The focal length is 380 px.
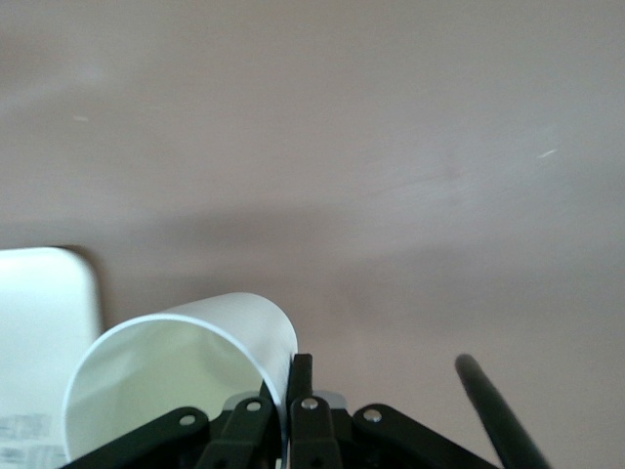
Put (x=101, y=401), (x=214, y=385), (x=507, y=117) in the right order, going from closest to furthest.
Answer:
(x=101, y=401) < (x=214, y=385) < (x=507, y=117)

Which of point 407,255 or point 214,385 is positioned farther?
point 407,255

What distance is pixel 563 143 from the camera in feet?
0.98

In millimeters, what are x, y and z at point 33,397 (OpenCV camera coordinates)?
(-245, 141, 327)

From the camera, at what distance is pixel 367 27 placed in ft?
0.98

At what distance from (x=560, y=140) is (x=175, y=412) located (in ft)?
1.08

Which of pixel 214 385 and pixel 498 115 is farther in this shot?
pixel 498 115

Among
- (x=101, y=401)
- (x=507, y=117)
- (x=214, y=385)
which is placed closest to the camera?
(x=101, y=401)

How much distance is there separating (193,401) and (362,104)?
24.3 cm

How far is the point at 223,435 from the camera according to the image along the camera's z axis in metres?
0.10

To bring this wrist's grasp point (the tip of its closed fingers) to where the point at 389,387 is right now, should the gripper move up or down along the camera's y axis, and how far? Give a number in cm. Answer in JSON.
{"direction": "down", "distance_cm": 6.8}

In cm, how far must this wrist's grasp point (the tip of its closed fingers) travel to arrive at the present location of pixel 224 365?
5.6

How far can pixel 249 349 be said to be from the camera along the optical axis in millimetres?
126

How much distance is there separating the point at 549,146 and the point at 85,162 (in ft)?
1.25

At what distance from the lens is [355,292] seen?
315 mm

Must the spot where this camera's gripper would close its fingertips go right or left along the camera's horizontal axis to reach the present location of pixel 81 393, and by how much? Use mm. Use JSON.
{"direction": "left", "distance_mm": 71}

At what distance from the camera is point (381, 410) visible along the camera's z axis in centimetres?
11.0

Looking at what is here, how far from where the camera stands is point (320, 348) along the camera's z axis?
319 mm

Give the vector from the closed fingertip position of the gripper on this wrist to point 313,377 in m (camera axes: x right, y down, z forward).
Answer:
(0.010, 0.061, 0.157)

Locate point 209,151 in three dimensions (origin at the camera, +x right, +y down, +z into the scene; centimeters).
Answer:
(-8.7, -7.0, 31.2)

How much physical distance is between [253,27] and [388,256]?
0.708 feet

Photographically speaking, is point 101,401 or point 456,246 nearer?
point 101,401

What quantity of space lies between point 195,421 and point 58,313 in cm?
28.4

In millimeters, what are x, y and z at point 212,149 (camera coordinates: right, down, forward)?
(-85, -72, 312)

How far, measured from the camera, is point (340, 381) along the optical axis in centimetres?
32.0

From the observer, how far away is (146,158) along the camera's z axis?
12.40 inches

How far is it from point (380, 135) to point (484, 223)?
11.1 centimetres
